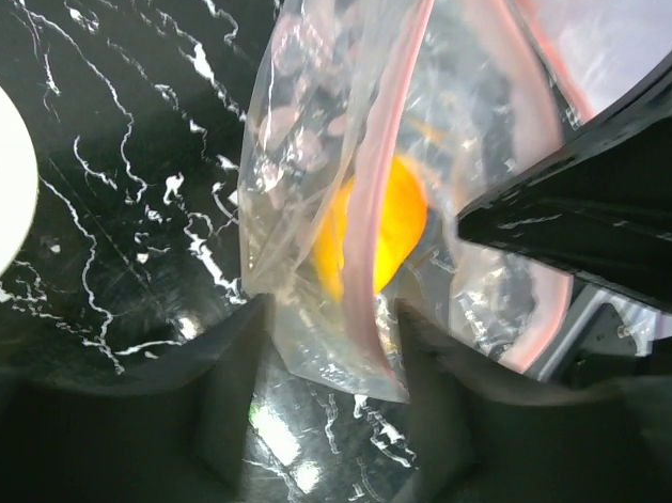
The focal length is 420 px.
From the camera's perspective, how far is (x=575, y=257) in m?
0.15

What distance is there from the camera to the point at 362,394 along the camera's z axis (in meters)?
0.32

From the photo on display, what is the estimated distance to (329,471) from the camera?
300 mm

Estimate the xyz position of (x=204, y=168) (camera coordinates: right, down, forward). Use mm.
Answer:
(-95, -60, 301)

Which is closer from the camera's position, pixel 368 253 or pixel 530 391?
pixel 530 391

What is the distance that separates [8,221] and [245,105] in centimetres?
19.4

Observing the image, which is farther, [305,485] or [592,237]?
[305,485]

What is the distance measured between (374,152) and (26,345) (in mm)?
237

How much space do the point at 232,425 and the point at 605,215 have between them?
0.13m

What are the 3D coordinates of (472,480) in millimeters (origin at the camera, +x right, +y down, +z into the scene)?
(22, 36, 65)

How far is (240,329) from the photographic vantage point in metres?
0.11

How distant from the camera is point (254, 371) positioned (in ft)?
0.38

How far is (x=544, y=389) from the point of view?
0.07m

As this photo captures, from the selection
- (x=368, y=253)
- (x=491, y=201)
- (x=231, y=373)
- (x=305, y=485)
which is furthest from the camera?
(x=305, y=485)

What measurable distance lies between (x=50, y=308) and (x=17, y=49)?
16.6 cm

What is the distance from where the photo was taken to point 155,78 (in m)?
0.30

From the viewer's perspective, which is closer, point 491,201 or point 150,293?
point 491,201

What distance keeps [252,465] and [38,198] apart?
219mm

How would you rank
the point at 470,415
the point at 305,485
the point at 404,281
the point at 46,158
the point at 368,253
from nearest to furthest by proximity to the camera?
the point at 470,415 < the point at 368,253 < the point at 46,158 < the point at 305,485 < the point at 404,281

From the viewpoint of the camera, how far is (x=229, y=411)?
3.50 inches

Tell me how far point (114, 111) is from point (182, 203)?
0.248 ft

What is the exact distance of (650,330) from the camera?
0.49 meters

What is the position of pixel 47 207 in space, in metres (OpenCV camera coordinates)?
(-0.178, -0.027, 0.255)
